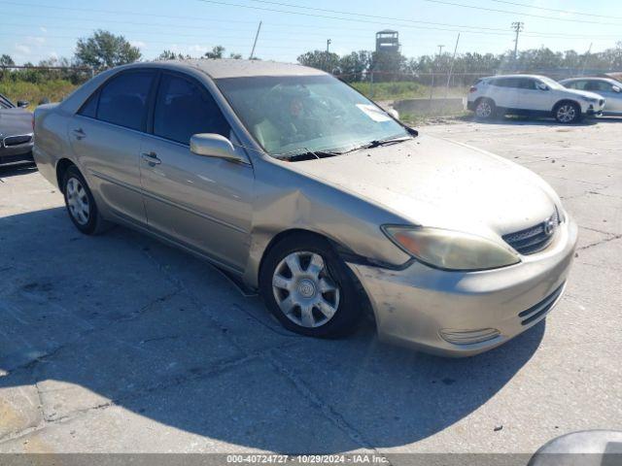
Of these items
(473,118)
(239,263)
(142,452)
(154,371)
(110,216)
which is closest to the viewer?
(142,452)

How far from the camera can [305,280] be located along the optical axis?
3293 millimetres

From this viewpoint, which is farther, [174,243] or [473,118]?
[473,118]

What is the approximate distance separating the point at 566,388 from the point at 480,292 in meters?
0.76

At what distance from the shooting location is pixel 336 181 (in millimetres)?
3178

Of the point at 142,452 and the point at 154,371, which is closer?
the point at 142,452

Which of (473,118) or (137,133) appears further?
(473,118)

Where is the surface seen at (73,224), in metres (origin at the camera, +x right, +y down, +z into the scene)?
(-2.43, -0.08, 5.61)

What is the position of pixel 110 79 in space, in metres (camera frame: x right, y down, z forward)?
(-1.77, -1.36, 4.86)

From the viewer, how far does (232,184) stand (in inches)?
139

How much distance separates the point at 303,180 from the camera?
322cm

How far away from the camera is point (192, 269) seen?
4.48m

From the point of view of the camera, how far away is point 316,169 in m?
3.33

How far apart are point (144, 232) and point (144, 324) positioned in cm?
114

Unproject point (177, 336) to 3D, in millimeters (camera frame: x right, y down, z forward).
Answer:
(-837, 648, 3439)

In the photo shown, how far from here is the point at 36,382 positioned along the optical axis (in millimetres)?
2963

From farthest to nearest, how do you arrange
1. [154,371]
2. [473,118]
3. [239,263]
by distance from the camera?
[473,118]
[239,263]
[154,371]

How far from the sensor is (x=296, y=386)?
2.93 m

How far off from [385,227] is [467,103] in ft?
59.2

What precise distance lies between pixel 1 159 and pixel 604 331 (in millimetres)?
7767

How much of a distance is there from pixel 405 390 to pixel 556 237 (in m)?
1.36

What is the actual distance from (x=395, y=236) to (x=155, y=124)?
7.44 ft

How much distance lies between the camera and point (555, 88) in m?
17.5
